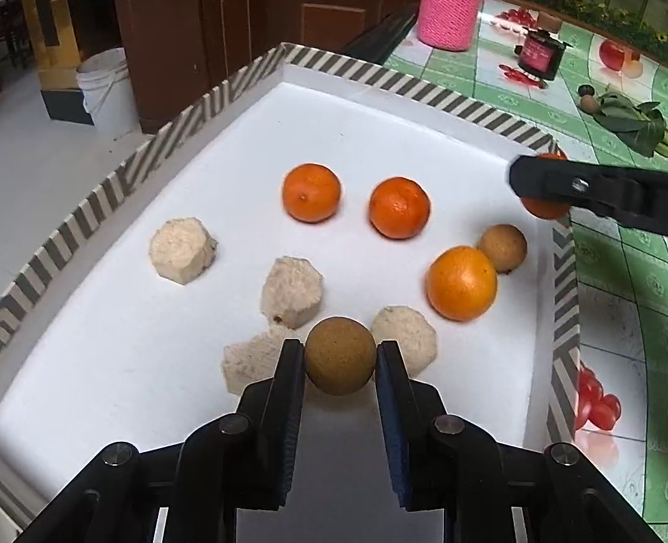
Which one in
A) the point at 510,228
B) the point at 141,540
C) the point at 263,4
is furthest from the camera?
the point at 263,4

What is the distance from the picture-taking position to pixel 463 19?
0.39 m

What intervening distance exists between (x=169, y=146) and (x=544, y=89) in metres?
0.44

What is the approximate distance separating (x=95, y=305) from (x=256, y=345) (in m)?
0.09

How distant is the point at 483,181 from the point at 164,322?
21.8cm

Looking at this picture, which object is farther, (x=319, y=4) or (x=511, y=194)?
(x=319, y=4)

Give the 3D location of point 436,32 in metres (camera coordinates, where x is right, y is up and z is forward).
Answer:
(0.132, 0.308, 0.416)

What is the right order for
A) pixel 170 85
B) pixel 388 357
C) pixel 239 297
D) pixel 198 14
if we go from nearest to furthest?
1. pixel 388 357
2. pixel 239 297
3. pixel 198 14
4. pixel 170 85

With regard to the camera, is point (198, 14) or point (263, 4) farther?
point (263, 4)

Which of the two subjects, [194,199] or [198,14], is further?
[198,14]

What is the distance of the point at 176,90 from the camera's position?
4.452 feet

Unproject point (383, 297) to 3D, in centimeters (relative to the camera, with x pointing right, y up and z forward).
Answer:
(2.3, -1.2, 18.3)

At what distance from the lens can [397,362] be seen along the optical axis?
10.6 centimetres

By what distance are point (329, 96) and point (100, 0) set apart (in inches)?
73.67

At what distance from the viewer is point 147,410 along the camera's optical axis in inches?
5.36

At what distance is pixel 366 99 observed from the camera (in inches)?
10.97

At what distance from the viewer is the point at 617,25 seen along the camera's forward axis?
87.1cm

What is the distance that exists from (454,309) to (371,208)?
2.68 inches

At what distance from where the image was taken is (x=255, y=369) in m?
0.14

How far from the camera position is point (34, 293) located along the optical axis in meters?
0.13

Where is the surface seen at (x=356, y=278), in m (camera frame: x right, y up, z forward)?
(0.011, -0.003, 0.188)

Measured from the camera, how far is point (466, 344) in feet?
0.56

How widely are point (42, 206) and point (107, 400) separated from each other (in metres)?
1.63
